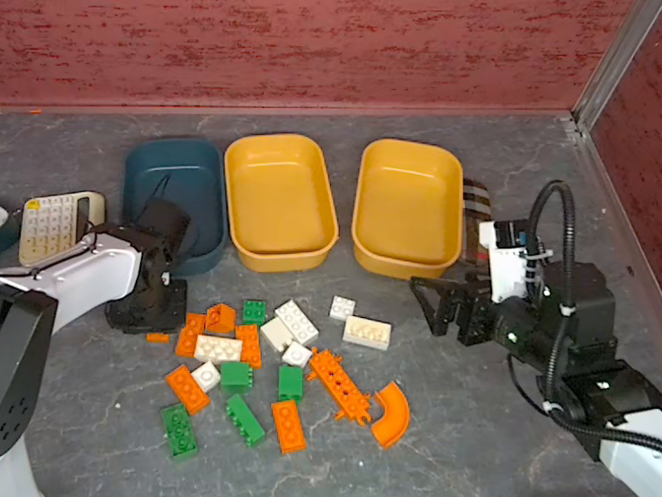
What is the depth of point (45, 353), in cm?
52.1
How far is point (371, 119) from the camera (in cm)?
124.3
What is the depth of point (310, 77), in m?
1.224
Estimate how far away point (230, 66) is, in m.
1.204
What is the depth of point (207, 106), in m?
1.298
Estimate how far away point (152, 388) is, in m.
0.901
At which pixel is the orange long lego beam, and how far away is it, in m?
(327, 370), 0.904 m
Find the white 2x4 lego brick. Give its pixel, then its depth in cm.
(290, 322), 94.8 cm
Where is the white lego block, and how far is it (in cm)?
(275, 329), 94.4 cm
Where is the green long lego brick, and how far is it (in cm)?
(246, 420), 84.6 cm
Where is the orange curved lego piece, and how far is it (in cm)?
(392, 426), 86.1 cm
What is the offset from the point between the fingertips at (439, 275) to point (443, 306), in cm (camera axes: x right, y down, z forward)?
-2.4, 1.9, -9.9
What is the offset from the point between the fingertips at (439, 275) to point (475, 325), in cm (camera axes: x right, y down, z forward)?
1.2, 4.1, -9.7
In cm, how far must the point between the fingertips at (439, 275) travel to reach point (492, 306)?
10.7
